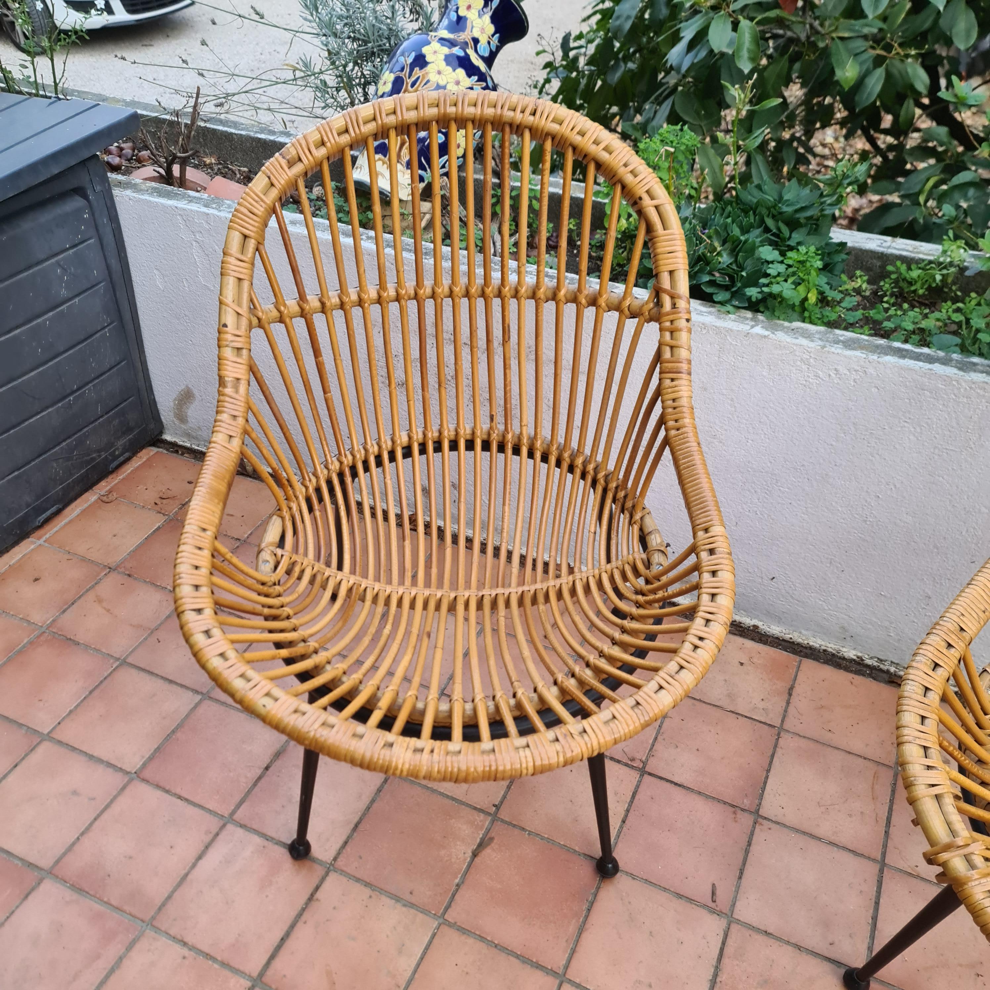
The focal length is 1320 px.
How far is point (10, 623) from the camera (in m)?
1.917
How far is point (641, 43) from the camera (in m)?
2.025
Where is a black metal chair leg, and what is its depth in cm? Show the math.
Location: (602, 816)
Edge pixels: (595, 756), (609, 876)
Size in pixels = √((609 − 595)² + (876 − 756)²) = 121 px
True size ≈ 14.3 cm
Depth = focal length × true size / size in pixels = 1320 × 14.3 / 121 = 156.0 cm
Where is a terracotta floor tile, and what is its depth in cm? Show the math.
Location: (138, 849)
Edge pixels: (78, 887), (199, 810)
Size in pixels = √((199 − 78)² + (887 − 810)²) = 143 px
True size ≈ 18.0 cm
Depth = focal length × true size / size in pixels = 1320 × 18.0 / 143 = 166.2 cm
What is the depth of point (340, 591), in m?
1.503
